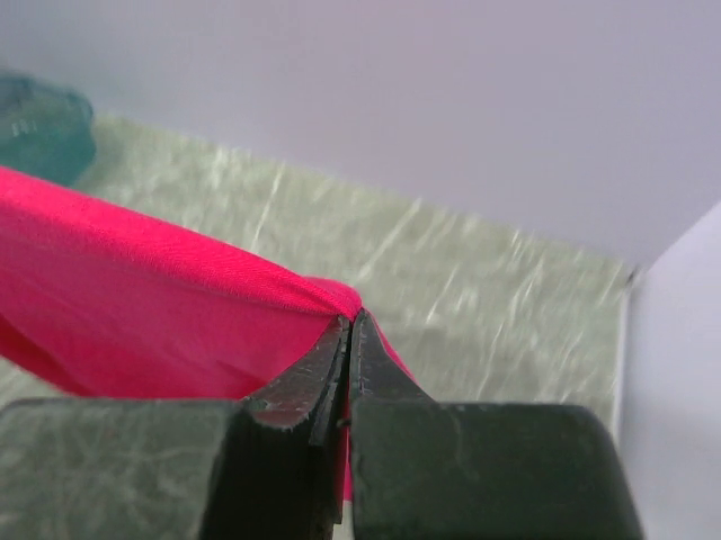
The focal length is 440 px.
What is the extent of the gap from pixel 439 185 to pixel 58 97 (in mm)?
660

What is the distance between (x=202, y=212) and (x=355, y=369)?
2.217ft

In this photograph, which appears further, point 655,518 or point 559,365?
point 559,365

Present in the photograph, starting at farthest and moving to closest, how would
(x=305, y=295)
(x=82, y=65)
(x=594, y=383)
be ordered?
1. (x=82, y=65)
2. (x=594, y=383)
3. (x=305, y=295)

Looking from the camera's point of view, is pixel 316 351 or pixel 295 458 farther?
pixel 316 351

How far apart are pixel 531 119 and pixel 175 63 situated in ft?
1.723

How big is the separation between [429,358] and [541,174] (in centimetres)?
29.1

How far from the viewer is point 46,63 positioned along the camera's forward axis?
0.774 m

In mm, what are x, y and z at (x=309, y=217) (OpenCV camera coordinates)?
(-96, -80, 705)

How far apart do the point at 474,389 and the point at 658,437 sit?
0.208 m

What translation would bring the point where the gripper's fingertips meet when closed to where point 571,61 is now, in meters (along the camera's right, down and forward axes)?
(0.220, -0.238, 0.318)

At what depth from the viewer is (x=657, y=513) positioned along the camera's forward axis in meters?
0.455

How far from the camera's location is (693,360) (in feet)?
1.580

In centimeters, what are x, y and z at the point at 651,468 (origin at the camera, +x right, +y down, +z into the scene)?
(31.5, 22.4, 48.9)

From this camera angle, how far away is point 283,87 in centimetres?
63.1

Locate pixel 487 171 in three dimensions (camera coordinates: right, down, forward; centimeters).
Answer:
(16.7, -13.7, 62.8)

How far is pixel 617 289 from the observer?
64.9 centimetres

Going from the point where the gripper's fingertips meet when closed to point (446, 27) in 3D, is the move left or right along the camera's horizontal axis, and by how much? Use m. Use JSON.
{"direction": "right", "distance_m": 0.090}

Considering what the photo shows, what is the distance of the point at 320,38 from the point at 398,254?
311 mm

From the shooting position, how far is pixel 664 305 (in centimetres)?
58.1

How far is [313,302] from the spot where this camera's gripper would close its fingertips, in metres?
0.016

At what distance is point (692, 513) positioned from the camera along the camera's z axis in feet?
1.345

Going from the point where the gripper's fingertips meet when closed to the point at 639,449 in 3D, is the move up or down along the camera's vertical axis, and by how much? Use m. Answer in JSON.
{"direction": "down", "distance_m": 0.198}

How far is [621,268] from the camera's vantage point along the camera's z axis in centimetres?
66.7

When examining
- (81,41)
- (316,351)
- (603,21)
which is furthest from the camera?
(81,41)

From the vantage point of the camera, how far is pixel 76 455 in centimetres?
3.2

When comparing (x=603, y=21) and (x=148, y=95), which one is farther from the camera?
(x=148, y=95)
